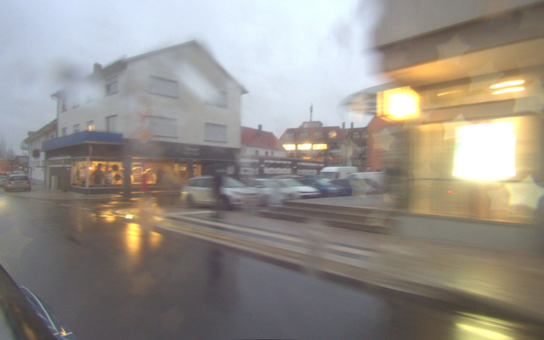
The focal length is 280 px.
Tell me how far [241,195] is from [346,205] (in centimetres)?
493

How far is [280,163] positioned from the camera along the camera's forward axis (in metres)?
40.2

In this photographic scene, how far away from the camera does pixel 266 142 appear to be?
63887 mm

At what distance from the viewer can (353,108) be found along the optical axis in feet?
34.5

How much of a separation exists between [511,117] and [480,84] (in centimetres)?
98

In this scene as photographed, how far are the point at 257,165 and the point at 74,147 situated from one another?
778 inches

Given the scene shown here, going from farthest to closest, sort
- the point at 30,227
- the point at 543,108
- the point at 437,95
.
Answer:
the point at 30,227, the point at 437,95, the point at 543,108

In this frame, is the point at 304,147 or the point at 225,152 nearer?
the point at 225,152

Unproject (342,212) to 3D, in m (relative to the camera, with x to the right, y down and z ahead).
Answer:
(2.24, 1.27, 8.40)

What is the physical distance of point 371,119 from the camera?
115 ft

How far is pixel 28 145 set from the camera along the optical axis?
50.0m

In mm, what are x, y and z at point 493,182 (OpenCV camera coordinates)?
(4822, 274, 6027)

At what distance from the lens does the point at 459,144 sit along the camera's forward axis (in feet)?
20.4

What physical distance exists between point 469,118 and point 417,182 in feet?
5.68

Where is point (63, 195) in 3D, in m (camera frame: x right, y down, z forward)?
(-15.45, 1.91, 21.41)

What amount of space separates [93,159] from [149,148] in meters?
4.14

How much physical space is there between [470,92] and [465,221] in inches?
110

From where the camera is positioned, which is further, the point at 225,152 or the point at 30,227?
the point at 225,152

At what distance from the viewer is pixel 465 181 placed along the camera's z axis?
6372 mm

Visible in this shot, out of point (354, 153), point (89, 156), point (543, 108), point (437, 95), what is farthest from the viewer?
point (354, 153)

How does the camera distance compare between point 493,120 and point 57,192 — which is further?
point 57,192

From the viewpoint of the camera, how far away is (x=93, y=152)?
71.5 ft

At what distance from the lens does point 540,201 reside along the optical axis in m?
5.34
